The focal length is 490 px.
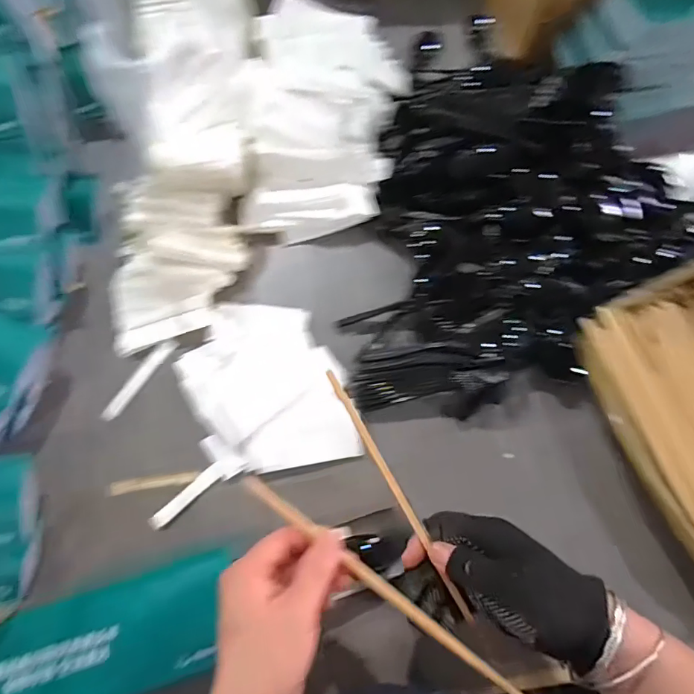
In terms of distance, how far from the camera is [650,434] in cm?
43.9

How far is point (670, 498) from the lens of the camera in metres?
0.431

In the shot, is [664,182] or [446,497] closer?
[446,497]

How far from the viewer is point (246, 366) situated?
1.529 ft

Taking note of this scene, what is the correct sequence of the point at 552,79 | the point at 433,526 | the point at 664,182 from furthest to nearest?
the point at 664,182 → the point at 552,79 → the point at 433,526

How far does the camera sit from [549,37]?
0.608 m

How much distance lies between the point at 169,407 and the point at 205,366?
0.062 metres

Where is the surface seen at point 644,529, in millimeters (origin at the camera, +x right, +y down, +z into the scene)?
(271, 166, 461)

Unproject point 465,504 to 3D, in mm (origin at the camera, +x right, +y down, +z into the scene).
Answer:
(111, 149, 470)

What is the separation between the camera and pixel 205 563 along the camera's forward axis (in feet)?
1.429

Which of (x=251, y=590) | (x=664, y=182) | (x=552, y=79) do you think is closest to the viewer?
(x=251, y=590)

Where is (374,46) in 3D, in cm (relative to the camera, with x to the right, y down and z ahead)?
(3.3, -37.7, 60.4)

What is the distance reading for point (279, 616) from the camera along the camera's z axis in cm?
29.6

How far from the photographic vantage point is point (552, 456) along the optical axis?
1.568 feet

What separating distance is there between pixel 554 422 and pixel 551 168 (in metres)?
0.266

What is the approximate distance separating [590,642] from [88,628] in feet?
1.253

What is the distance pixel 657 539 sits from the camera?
456mm

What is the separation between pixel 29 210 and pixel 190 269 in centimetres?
17.1

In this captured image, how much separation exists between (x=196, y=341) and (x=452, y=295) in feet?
0.876

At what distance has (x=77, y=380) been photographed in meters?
0.464

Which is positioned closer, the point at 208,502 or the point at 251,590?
the point at 251,590

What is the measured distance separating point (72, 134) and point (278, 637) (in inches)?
20.94

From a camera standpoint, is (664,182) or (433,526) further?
(664,182)
